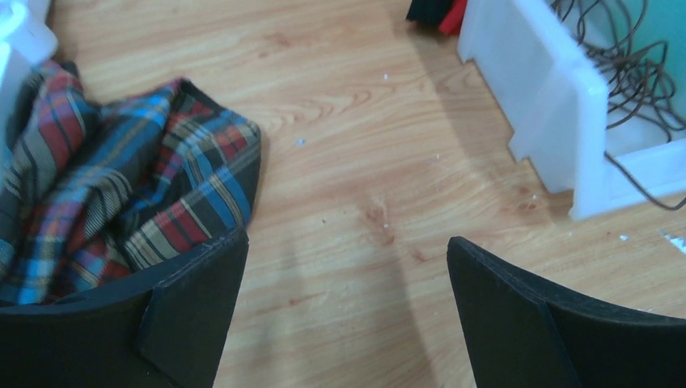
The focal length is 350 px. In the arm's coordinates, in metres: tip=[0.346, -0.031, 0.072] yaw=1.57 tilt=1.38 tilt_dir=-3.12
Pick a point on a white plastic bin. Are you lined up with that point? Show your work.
White plastic bin: pixel (546, 82)
Spot straight below the gripper: (359, 278)
Error right in the picture ~ 0.098 m
Error up in the picture ~ 0.079 m
Picture right, in the arm's axes = (cos(yaw), sin(yaw)) = (cos(1.57), sin(1.57)) = (0.001, 1.000)
Picture up, in the arm's axes = (-sin(yaw), cos(yaw)) = (-1.000, 0.001)
Move = error right * picture right + error up * picture up = 0.098 * (0.001, 1.000) + 0.079 * (-1.000, 0.001) = (-0.079, 0.098) m
New position = tip + move = (0.346, -0.031) + (-0.079, 0.098) = (0.267, 0.067) m
Length of the move = sqrt((-0.079)**2 + 0.098**2) = 0.126 m
Lined up (within 0.02 m)? 0.126 >= 0.02, so no
